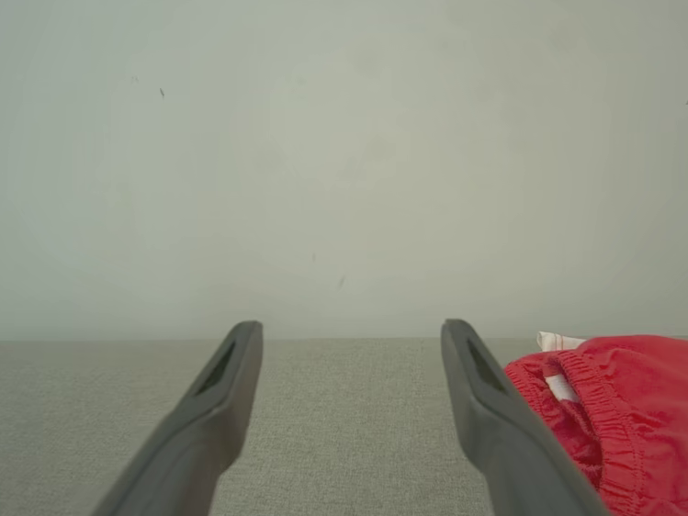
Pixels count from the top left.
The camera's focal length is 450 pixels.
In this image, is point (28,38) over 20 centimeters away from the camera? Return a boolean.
True
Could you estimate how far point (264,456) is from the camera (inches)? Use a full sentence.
The distance between the lens and point (264,456) is 11.6 inches.
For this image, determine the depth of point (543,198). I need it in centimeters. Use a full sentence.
From where the picture was taken, point (543,198) is about 49.6 centimeters away.
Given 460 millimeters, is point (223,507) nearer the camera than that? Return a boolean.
True
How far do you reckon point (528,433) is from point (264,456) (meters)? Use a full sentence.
The 3D distance between point (528,433) and point (264,456) comes to 0.261 meters.
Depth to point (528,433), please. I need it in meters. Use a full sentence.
The z-distance from the camera to point (528,433) is 0.071 meters.
